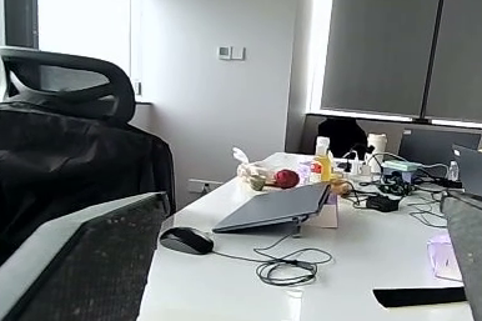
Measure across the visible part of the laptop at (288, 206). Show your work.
True span: about 24.1 cm
Edge pixels: (224, 219), (326, 199)
Apparent span = sqrt((326 - 224)^2 + (219 - 199)^2) = 104 px
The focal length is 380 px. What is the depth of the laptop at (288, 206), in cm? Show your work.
Distance = focal length * true span / apparent span = 380 * 24.1 / 104 = 88.1 cm
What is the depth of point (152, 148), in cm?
78.4
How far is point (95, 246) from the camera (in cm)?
6.7
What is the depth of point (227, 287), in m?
0.58
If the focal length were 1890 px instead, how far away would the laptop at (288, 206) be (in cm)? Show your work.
Distance = focal length * true span / apparent span = 1890 * 24.1 / 104 = 438.0 cm
